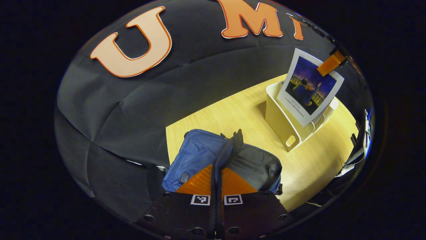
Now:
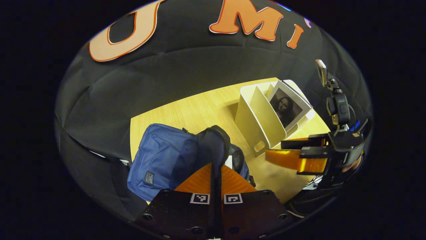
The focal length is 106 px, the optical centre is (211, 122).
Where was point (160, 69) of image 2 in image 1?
[187, 79]
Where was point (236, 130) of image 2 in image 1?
[267, 128]
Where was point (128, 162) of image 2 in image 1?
[164, 167]
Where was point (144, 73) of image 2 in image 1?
[173, 85]
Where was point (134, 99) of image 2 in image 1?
[167, 109]
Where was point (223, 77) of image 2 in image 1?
[247, 78]
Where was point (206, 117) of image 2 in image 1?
[237, 118]
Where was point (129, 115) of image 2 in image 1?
[164, 125]
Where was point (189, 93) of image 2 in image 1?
[219, 97]
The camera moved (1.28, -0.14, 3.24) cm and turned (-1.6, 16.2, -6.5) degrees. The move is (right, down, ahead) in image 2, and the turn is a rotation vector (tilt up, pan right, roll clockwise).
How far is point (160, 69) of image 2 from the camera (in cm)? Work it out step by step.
Same point in image 1: (187, 79)
Lens distortion: too large to triangulate
Depth ≈ 33.7 cm
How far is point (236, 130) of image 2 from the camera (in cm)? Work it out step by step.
Same point in image 1: (267, 128)
Lens distortion: too large to triangulate
Depth ≈ 46.8 cm
